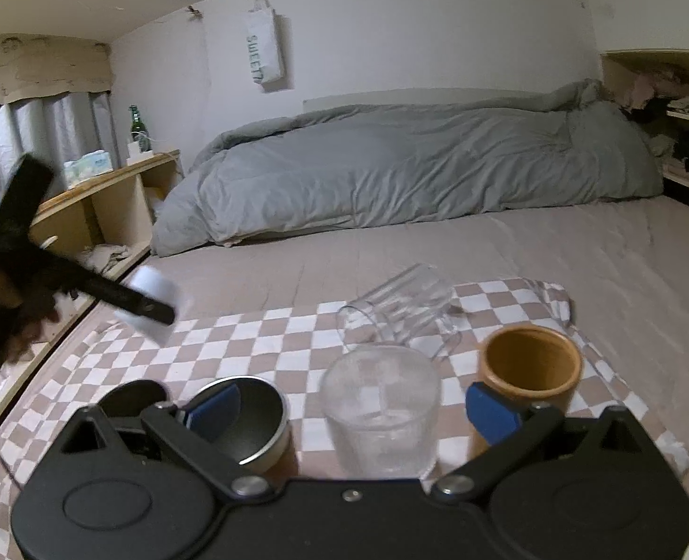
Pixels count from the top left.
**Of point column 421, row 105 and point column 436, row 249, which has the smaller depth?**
point column 436, row 249

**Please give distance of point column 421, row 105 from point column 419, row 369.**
129.8cm

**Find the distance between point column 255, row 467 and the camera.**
18.6cm

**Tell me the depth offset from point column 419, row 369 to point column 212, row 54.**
94.1cm

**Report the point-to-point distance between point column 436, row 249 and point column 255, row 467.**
73.7cm

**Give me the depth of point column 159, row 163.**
118.9cm

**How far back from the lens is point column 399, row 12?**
109.4cm

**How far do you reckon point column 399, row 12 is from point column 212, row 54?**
76.6cm

